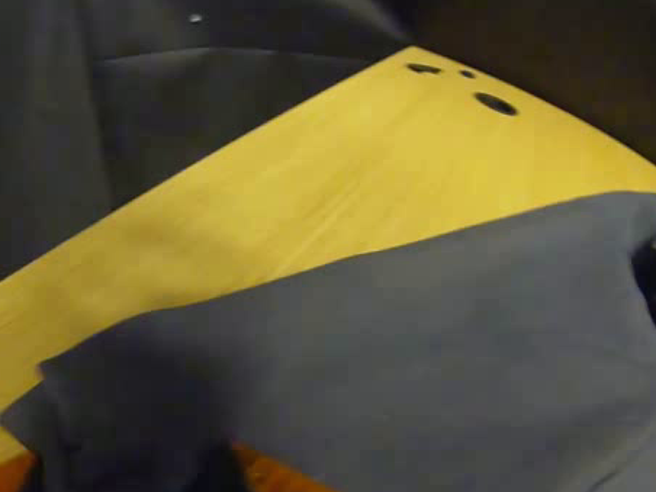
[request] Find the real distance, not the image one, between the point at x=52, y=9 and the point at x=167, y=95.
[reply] About 19.9 centimetres.
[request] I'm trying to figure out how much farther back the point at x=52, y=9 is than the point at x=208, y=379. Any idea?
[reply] About 25.0 centimetres.
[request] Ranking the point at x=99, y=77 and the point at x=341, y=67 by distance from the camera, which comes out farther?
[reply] The point at x=341, y=67.
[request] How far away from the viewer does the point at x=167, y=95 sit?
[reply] About 55.9 centimetres.
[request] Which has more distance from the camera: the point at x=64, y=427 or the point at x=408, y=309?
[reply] The point at x=408, y=309.
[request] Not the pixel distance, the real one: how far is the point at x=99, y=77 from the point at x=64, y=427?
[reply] About 52.1 centimetres.
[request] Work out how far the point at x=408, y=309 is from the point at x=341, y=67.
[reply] About 52.3 centimetres.
